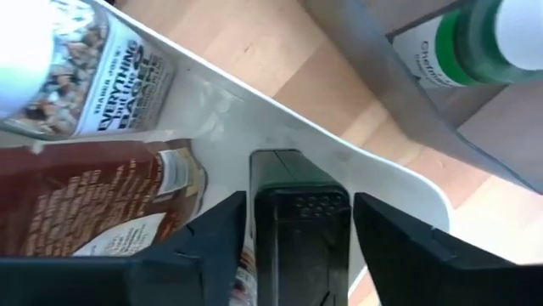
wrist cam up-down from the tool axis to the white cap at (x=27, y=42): Up by 0.058 metres.
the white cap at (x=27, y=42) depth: 0.054 metres.
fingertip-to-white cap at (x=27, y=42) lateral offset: Left by 0.059 metres.
